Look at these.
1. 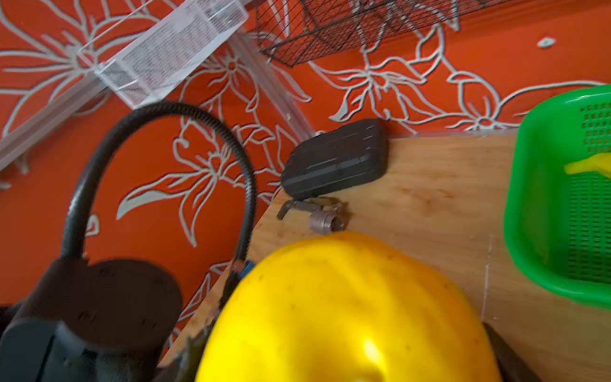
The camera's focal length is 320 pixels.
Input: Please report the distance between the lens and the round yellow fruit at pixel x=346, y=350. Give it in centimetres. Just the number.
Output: 7.1
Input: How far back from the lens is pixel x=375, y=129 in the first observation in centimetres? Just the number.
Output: 65.0
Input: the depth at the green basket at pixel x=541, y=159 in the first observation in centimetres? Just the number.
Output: 38.6
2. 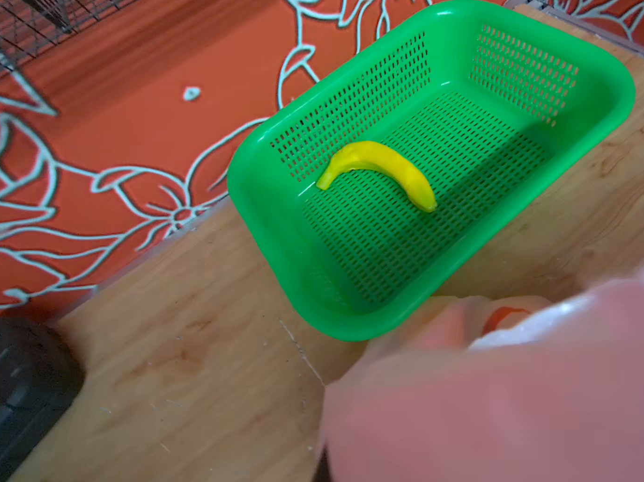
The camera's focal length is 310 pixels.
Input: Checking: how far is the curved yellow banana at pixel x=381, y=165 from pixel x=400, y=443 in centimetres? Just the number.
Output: 33.8
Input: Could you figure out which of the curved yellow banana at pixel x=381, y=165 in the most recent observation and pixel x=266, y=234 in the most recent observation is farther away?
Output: curved yellow banana at pixel x=381, y=165 in the most recent observation
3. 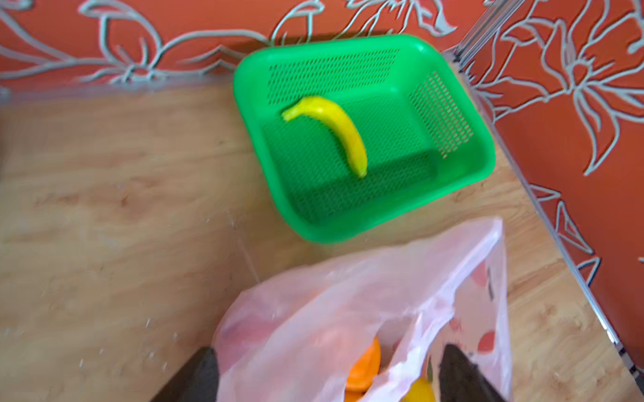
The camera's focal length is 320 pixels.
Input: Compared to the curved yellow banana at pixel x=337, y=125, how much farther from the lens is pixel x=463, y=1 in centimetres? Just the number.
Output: 10.3
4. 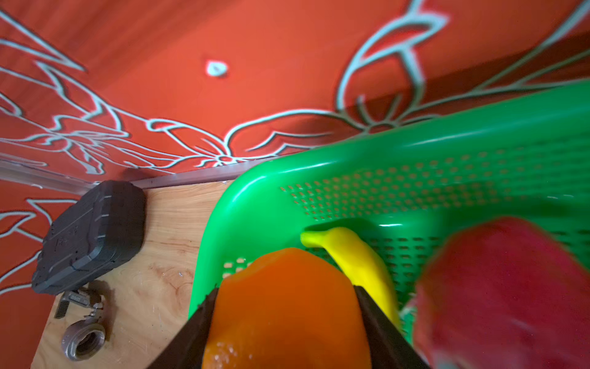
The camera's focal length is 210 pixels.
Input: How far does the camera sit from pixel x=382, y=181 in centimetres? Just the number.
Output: 14.4
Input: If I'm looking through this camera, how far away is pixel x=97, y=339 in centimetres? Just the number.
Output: 34.3
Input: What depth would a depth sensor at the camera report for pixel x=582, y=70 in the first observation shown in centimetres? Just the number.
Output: 40.3
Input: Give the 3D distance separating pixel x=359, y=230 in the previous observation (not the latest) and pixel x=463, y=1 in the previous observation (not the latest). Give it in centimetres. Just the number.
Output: 52.1
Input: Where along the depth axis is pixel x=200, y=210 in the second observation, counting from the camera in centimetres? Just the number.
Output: 49.4
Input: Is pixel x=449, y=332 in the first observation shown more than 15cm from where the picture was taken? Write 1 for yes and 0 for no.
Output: 0
